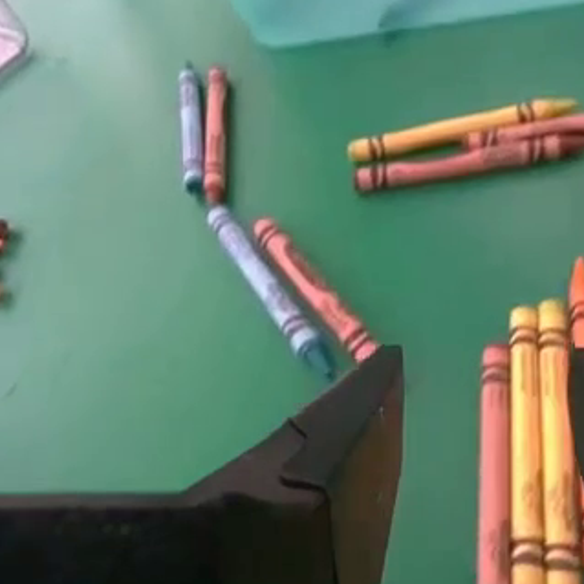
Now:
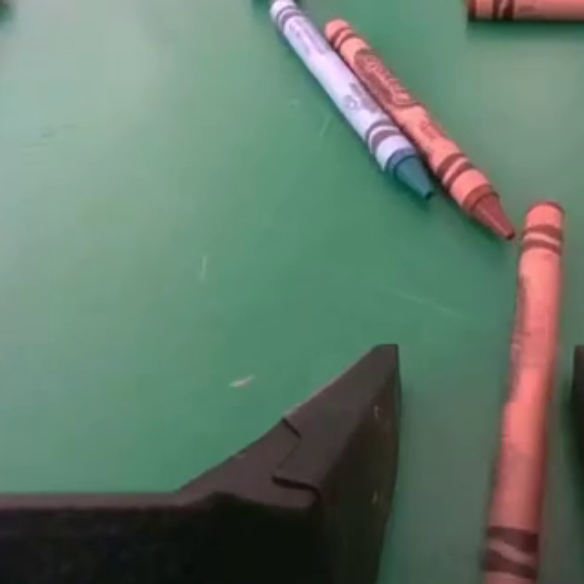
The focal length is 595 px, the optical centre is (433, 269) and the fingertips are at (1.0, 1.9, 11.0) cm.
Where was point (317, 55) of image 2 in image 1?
[244, 261]
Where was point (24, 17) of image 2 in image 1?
[34, 249]
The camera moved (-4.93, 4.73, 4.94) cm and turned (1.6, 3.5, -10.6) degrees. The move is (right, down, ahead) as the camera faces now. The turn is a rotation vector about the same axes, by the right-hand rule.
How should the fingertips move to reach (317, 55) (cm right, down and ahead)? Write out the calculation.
Same point in image 1: (244, 261)
Lens distortion: small
With the camera's turn undone = (244, 261) rotated by (-1.6, -3.5, 10.6) degrees = (207, 239)
Shift in y = 239 - 55 = 184 px
Pixels from centre = 239 - 269 = -30 px
Depth = (focal length · move down - pixels from centre · move ahead) / shift = (595 · 4.73 - (-30) · 4.94) / 184 = (2814.35 - (-148.2)) / 184 = 2962.55 / 184 = 16.1 cm
Right of the camera = (x - centre x) · depth / focal length = (317 - 433) · 16.1 / 595 = -3.1 cm
Down from the camera = (y - centre y) · depth / focal length = (55 - 269) · 16.1 / 595 = -5.8 cm
Offset = (right, down, depth) - fingertips = (-3.1, -5.8, 16.1) - (1.0, 1.9, 11.0) = (-4.1, -7.7, 5.1) cm
Would the fingertips close on that exact spot? no
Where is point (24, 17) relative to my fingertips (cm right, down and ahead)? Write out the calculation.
Same point in image 1: (34, 249)
Lens distortion: small
With the camera's turn undone = (34, 249) rotated by (-1.6, -3.5, 10.6) degrees = (-10, 185)
Shift in y = 185 - 17 = 168 px
Pixels from centre = 185 - 269 = -84 px
Depth = (focal length · move down - pixels from centre · move ahead) / shift = (595 · 4.73 - (-84) · 4.94) / 168 = (2814.35 - (-414.96)) / 168 = 3229.31 / 168 = 19.2 cm
Right of the camera ≈ -13.4 cm
Down from the camera ≈ -8.2 cm
Offset = (right, down, depth) - fingertips = (-13.4, -8.2, 19.2) - (1.0, 1.9, 11.0) = (-14.4, -10.1, 8.2) cm
Would the fingertips close on that exact spot? no
